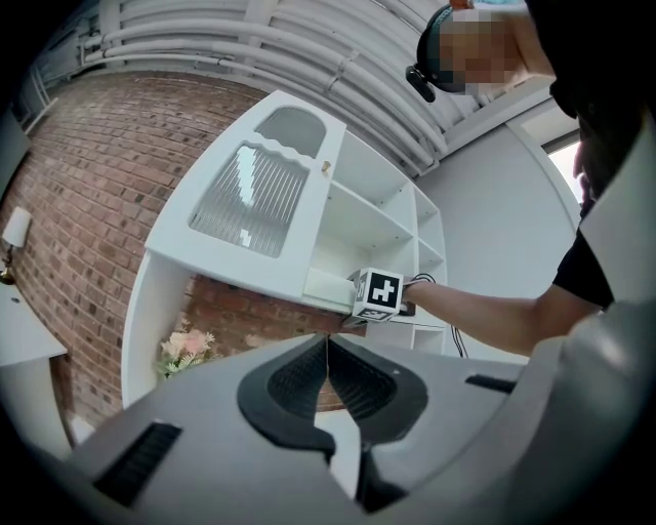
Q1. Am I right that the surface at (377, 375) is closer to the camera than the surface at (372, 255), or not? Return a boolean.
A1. true

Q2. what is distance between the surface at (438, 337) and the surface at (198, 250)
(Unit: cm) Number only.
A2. 89.2

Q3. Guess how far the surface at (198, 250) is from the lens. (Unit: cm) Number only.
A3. 21.6

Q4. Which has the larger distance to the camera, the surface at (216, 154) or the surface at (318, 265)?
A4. surface at (318, 265)

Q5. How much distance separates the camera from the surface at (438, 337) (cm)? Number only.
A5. 57.7

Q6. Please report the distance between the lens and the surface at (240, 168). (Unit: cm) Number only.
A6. 28.0

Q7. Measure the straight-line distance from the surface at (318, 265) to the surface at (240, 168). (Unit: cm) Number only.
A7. 41.7

